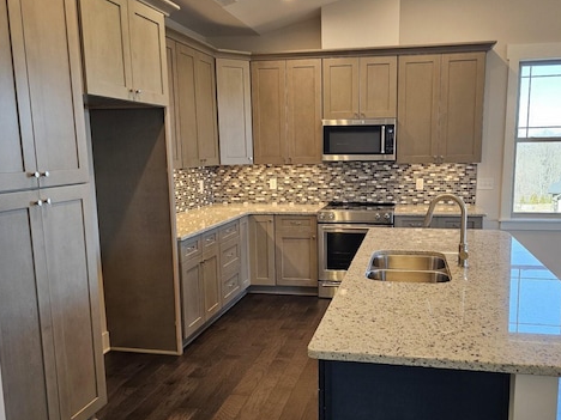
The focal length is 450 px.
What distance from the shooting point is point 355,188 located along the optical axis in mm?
4828

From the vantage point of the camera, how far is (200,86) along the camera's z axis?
164 inches

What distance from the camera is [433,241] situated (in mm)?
2604

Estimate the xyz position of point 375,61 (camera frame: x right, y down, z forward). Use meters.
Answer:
(0.92, -1.43, 4.36)

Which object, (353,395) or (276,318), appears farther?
(276,318)

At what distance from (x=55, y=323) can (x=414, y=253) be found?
1771 millimetres

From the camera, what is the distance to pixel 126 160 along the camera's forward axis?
127 inches

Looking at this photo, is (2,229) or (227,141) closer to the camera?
(2,229)

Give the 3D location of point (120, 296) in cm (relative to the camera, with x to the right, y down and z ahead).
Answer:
(-114, 62, 336)

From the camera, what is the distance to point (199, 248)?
139 inches

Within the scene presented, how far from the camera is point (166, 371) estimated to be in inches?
121

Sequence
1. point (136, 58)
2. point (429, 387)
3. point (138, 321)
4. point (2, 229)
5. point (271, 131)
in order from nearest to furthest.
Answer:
point (429, 387), point (2, 229), point (136, 58), point (138, 321), point (271, 131)

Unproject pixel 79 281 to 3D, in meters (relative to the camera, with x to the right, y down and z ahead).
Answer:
(-0.98, 0.36, 2.33)

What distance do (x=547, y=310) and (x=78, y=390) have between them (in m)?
2.17

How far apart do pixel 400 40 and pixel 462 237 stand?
10.2 feet

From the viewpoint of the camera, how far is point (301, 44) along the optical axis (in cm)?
484

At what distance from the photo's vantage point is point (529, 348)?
118cm

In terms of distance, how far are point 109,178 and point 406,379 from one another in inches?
103

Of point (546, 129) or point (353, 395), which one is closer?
point (353, 395)

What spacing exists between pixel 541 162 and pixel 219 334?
3.59m

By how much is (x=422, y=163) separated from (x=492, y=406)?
3.40 meters

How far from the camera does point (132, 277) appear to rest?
10.9 feet

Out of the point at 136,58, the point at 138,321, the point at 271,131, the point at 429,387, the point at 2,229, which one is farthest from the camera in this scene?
the point at 271,131
